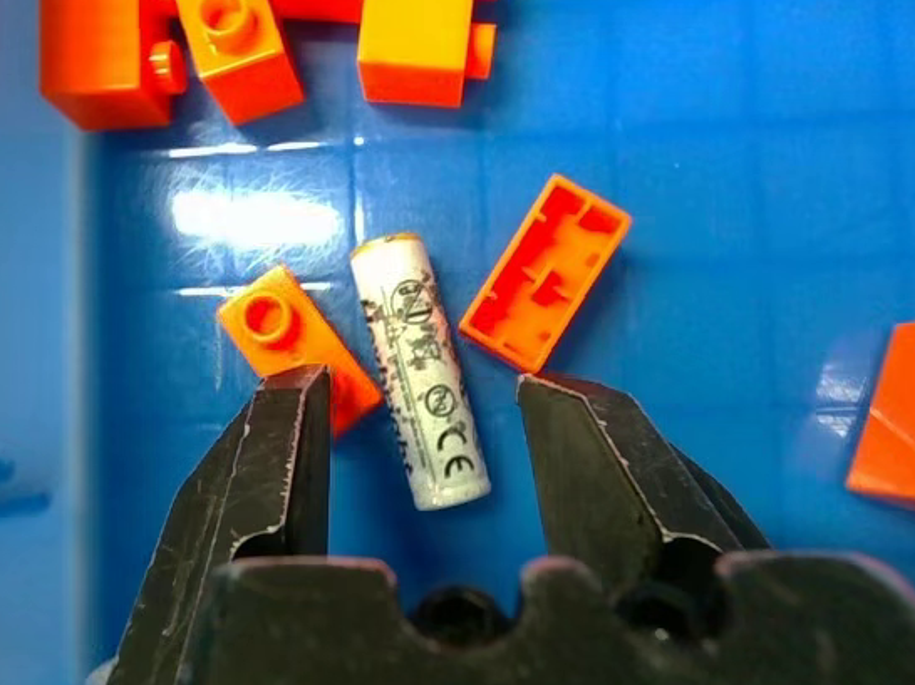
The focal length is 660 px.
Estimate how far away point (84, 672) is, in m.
0.12
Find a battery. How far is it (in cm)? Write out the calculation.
Position in the image: (392, 268)
Opposite edges: (383, 238), (456, 505)
Apparent size = √((456 − 383)² + (505 − 238)²) = 277 px
True size ≈ 4.8 cm
Depth = focal length × true size ÷ apparent size = 660 × 4.8 ÷ 277 = 11.4 cm
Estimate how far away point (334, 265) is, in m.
0.13
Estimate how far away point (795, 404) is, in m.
0.12
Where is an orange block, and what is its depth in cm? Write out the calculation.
Position in the image: (572, 233)
Opposite edges: (494, 354), (594, 195)
Apparent size = √((594 − 494)² + (354 − 195)²) = 188 px
True size ≈ 3.2 cm
Depth = focal length × true size ÷ apparent size = 660 × 3.2 ÷ 188 = 11.2 cm
